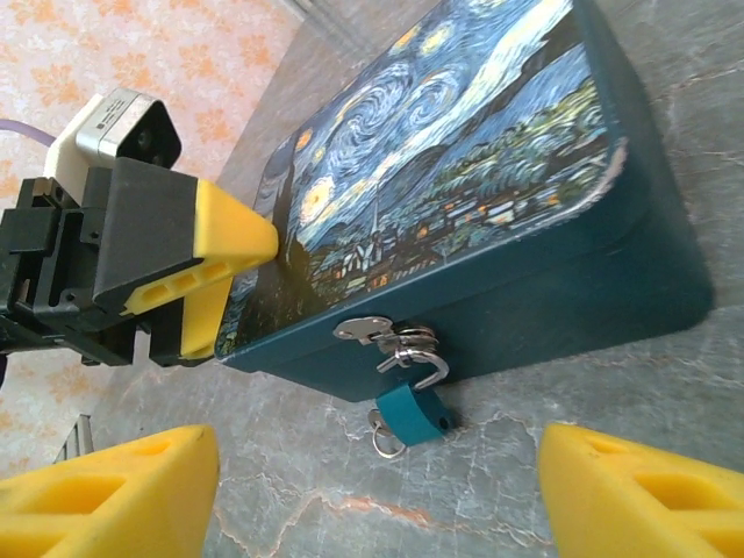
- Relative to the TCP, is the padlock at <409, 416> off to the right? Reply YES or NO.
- YES.
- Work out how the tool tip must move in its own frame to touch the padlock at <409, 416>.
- Right 1.2 cm, down 5.2 cm, forward 6.4 cm.
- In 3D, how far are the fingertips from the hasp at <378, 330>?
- Approximately 5.4 cm.
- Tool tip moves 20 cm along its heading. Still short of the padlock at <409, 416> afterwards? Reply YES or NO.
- NO.
